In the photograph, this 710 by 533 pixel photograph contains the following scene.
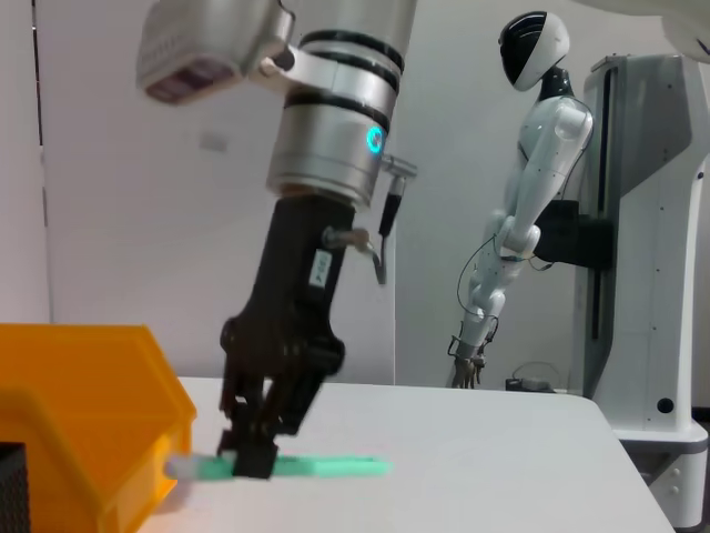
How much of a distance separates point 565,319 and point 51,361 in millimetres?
2148

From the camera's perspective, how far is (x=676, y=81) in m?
1.80

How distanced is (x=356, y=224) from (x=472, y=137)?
206.0 centimetres

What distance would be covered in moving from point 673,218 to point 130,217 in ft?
4.96

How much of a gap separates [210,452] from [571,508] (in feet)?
0.92

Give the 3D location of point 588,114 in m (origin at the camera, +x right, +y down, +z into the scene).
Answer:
(0.616, -0.396, 1.746)

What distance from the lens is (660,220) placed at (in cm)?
180.5

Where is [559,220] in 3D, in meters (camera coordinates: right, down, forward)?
(0.583, -0.135, 1.870)

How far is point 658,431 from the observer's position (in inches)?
74.91

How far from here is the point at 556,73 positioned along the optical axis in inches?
75.88

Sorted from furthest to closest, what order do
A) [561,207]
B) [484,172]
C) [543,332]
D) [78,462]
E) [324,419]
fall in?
1. [484,172]
2. [543,332]
3. [561,207]
4. [324,419]
5. [78,462]

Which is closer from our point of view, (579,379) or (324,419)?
(324,419)

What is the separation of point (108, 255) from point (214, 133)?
187 millimetres

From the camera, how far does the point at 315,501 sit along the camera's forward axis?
1.537 ft

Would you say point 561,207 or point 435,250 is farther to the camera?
point 435,250

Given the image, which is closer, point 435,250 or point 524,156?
point 524,156

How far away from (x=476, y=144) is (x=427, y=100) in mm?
262

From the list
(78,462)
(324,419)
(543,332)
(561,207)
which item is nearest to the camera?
(78,462)

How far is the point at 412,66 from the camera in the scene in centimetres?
265.4

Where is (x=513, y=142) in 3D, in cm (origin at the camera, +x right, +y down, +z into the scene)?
(65.6, -50.4, 269.7)

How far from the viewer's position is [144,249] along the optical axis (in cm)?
77.3

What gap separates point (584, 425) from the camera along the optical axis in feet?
1.99

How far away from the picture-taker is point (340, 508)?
0.46 metres
